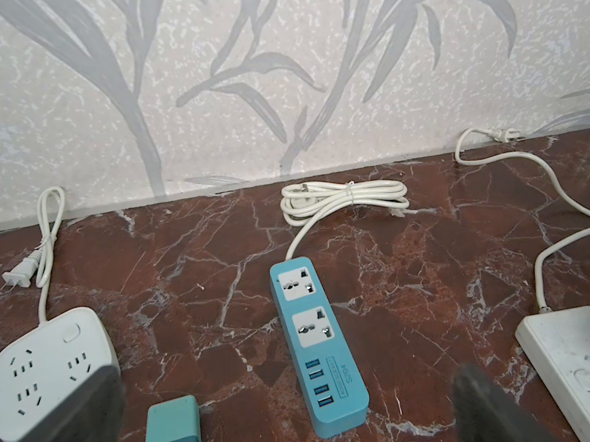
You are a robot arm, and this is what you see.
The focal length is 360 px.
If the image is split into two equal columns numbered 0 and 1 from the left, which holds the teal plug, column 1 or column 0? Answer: Column 0
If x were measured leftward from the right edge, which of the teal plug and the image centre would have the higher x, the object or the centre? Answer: The object
